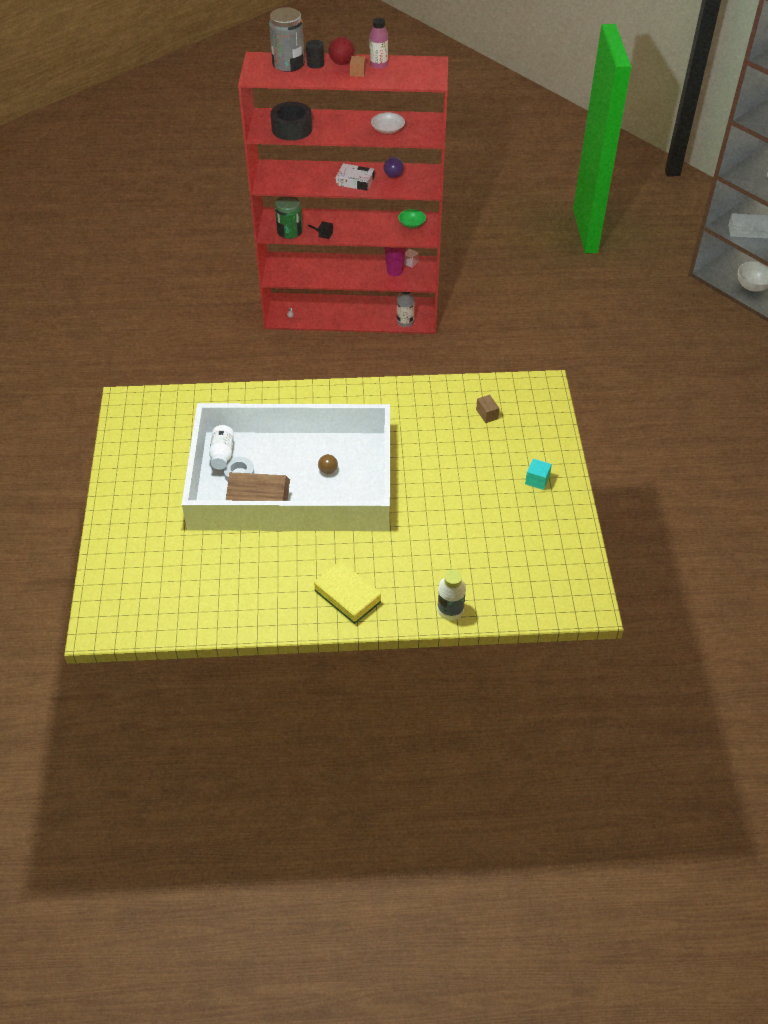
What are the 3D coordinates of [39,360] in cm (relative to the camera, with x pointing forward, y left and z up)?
(341.4, 103.4, 45.5)

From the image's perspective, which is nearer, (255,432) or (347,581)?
(347,581)

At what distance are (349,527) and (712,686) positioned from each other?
109.0cm

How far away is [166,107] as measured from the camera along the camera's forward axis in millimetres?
4299

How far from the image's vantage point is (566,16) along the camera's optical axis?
13.539 feet

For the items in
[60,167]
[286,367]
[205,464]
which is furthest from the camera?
[60,167]

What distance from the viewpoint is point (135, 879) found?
7.876ft

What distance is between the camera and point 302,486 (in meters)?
2.201

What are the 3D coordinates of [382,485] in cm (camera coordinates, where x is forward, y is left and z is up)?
(220.3, 0.3, 5.1)

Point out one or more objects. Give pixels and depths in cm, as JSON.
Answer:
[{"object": "bottle", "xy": [221, 446], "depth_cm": 219.0}, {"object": "cube", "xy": [538, 474], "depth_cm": 217.4}]

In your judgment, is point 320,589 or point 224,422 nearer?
point 320,589

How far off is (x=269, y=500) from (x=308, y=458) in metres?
0.163

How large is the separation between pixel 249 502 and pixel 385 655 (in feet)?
2.640

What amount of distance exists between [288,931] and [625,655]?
102.5 centimetres

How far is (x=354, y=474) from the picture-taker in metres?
2.221

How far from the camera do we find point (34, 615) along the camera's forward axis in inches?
111.32

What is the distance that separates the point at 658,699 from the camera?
2677 mm

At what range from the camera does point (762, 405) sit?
3295 mm
